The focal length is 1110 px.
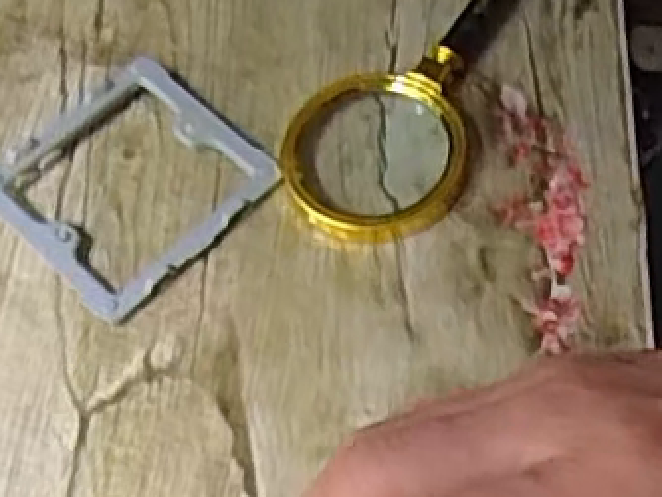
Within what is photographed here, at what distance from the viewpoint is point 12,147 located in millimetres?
449

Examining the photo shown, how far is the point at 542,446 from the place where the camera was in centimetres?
24.0

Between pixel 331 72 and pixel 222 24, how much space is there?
2.20 inches

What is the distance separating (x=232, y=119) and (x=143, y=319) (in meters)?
0.091

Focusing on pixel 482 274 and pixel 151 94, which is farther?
pixel 151 94

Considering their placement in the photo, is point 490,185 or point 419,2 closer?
point 490,185

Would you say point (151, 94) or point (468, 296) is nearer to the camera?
point (468, 296)

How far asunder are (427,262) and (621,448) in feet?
0.584

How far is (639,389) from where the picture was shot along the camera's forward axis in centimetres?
24.8

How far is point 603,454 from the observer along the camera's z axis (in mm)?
230

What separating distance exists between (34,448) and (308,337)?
9.6 centimetres

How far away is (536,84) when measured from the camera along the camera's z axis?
0.435m

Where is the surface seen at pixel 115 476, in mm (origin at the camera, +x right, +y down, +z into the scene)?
(-69, 74, 382)

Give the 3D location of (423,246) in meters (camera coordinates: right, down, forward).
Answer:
(0.034, -0.001, 0.405)

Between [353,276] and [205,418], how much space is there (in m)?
0.071

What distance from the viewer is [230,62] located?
462 millimetres

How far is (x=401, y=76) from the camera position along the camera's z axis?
431 mm

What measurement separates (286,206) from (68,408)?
10.3cm

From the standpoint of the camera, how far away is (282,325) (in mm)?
400

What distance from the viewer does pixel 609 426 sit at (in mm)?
235

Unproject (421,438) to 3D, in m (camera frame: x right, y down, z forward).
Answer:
(0.020, 0.042, 0.251)
